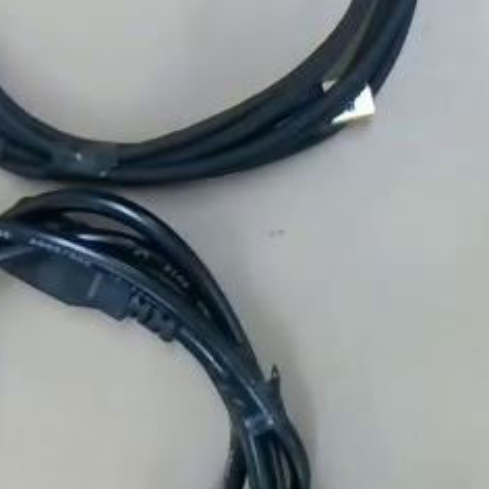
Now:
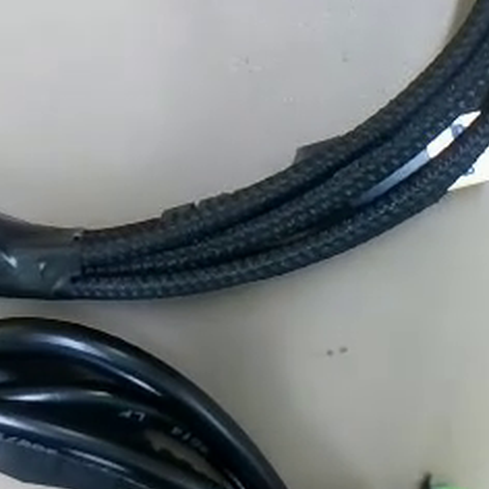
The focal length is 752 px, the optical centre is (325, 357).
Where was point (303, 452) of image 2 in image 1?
[253, 300]
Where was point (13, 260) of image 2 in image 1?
[79, 155]
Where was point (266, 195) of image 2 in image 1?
[227, 118]
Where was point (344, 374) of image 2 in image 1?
[281, 244]
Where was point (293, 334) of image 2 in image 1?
[248, 216]
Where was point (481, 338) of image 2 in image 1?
[372, 224]
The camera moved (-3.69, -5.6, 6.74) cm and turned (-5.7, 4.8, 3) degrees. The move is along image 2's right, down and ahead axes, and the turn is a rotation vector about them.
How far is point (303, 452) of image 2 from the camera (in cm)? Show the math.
In image 1: (253, 300)
Lens distortion: small
Corrected for the turn = (253, 300) rotated by (5.7, -4.8, -3) degrees = (182, 228)
Disparity in y = 228 - 452 = -224 px
Pixels from centre = 228 - 357 = -129 px
Depth = (focal length * move down - pixels from centre * move ahead) / disparity = (752 * (-5.6) - (-129) * 6.74) / (-224) = (-4211.2 - (-869.46)) / (-224) = -3341.74 / (-224) = 14.9 cm
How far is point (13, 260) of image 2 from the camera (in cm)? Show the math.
In image 1: (79, 155)
Lens distortion: too large to triangulate
Estimated depth ≈ 11.9 cm
